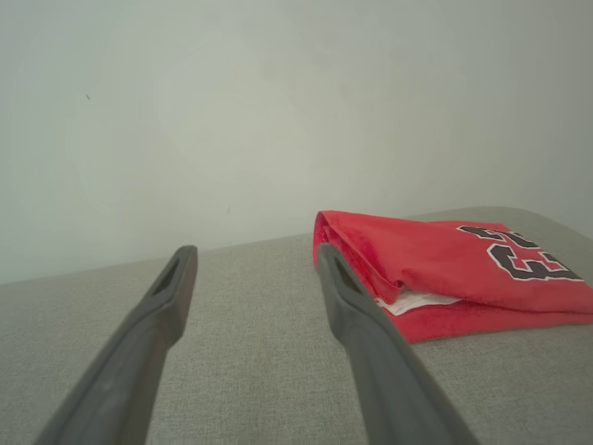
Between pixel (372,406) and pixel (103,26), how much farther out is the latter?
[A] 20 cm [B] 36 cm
B
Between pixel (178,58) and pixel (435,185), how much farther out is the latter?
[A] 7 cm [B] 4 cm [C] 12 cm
C
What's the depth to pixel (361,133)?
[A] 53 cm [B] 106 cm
A
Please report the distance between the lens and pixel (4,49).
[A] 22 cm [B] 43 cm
B
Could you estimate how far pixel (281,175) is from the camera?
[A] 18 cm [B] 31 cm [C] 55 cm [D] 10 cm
C
